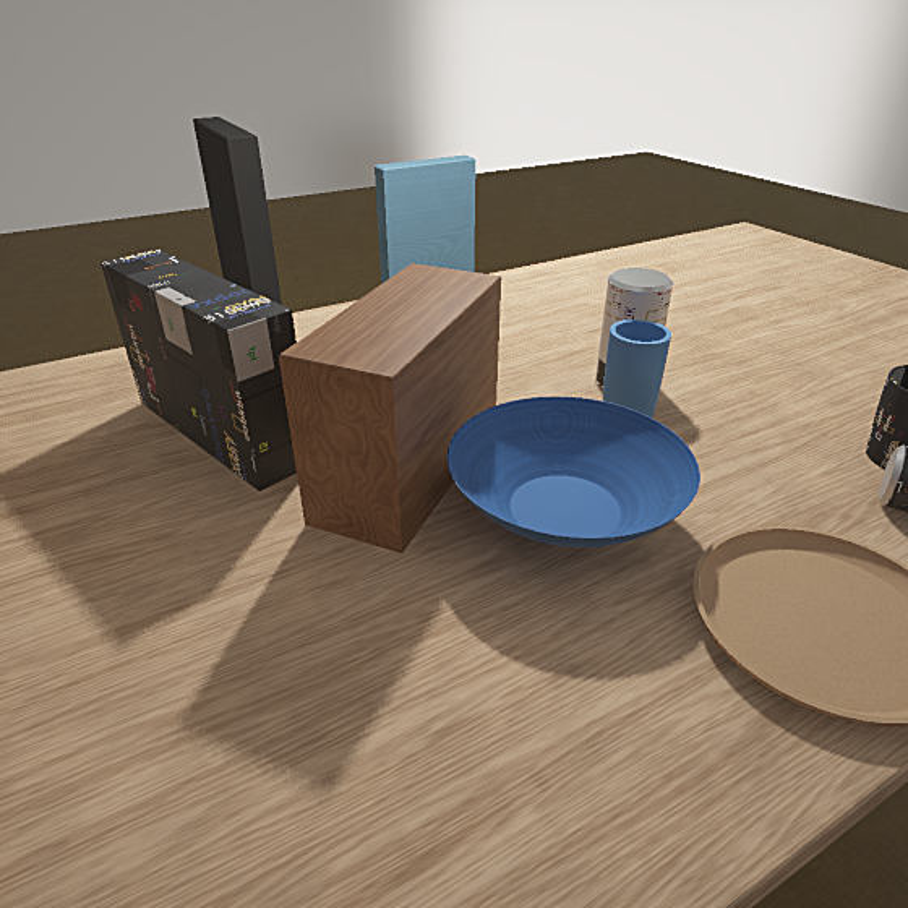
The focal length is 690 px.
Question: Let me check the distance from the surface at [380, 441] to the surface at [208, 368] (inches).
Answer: Roughly 7.3 inches

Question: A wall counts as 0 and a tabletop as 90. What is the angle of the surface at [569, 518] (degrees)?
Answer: Roughly 90 deg

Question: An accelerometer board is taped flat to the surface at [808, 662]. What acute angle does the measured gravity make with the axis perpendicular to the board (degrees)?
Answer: Roughly 0 deg

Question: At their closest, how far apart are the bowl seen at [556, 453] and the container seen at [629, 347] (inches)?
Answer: Roughly 2.3 inches

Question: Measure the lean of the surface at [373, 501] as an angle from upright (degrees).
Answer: Roughly 0 deg

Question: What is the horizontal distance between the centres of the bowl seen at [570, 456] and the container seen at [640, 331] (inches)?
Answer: Roughly 7.3 inches

